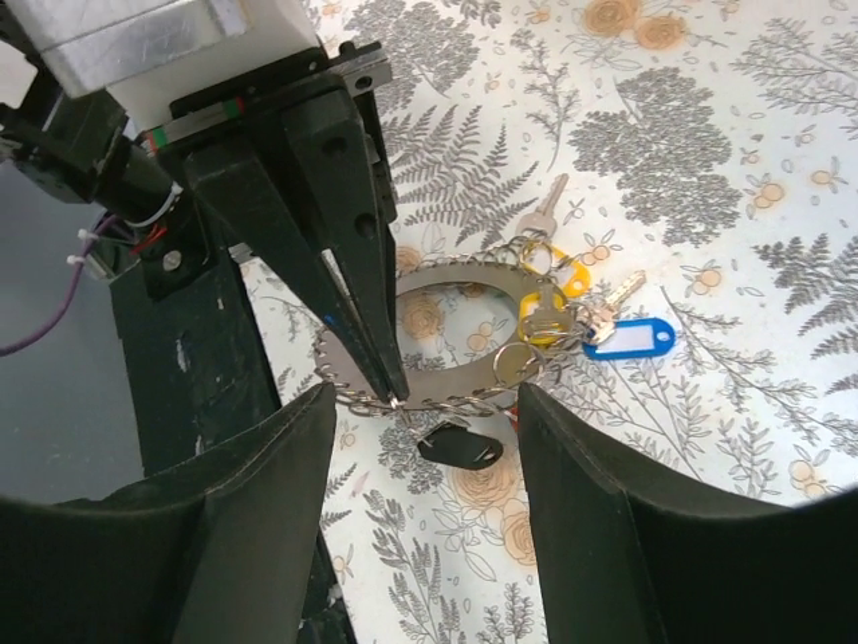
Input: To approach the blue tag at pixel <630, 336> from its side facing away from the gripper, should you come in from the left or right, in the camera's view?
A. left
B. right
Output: B
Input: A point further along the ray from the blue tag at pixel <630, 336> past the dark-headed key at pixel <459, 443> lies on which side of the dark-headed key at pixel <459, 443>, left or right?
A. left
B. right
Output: A
